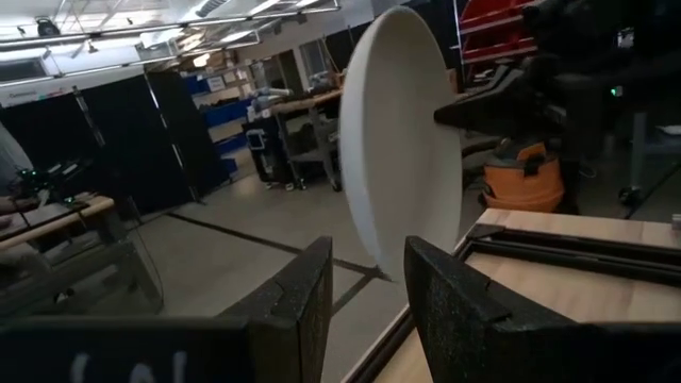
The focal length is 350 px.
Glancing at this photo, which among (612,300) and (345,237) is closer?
(612,300)

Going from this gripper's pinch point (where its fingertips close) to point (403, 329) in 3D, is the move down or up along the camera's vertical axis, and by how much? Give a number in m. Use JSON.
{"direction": "down", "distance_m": 0.190}

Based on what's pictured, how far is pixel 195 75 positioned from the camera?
551.6 centimetres

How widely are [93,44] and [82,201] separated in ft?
14.461

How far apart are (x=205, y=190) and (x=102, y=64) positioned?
267.6 cm

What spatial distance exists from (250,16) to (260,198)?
3475 millimetres

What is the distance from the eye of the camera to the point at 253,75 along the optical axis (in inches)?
228.89

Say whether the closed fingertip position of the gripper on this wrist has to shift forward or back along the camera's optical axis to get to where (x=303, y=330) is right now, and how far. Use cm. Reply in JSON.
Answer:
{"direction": "back", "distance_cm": 4.8}

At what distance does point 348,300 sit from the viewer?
80.91 inches

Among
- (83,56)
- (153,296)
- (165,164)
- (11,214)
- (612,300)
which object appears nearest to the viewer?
(612,300)

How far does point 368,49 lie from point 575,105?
14.4 centimetres

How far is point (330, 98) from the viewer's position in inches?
148.09

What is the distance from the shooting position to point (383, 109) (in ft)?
0.888

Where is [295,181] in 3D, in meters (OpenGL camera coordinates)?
(-0.596, 0.175, -4.344)

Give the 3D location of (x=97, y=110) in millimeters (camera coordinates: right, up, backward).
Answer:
(-3141, 1091, -4363)

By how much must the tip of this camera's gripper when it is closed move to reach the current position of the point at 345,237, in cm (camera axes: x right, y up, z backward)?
(1.1, -33.1, -273.2)

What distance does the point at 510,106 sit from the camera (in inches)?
11.68

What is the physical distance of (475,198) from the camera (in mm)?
2787

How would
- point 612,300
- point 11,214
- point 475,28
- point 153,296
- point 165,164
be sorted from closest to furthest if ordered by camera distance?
point 612,300 < point 11,214 < point 153,296 < point 475,28 < point 165,164

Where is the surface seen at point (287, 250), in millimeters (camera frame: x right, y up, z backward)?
(-458, -462, -2879)

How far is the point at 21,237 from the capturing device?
5.904ft

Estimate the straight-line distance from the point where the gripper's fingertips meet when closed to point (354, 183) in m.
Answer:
0.094

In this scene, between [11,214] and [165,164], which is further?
[165,164]

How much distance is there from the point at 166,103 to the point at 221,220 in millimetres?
1968

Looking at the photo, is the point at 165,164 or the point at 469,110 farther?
the point at 165,164

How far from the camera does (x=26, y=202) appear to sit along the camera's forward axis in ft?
7.400

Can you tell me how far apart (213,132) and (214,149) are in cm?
26.0
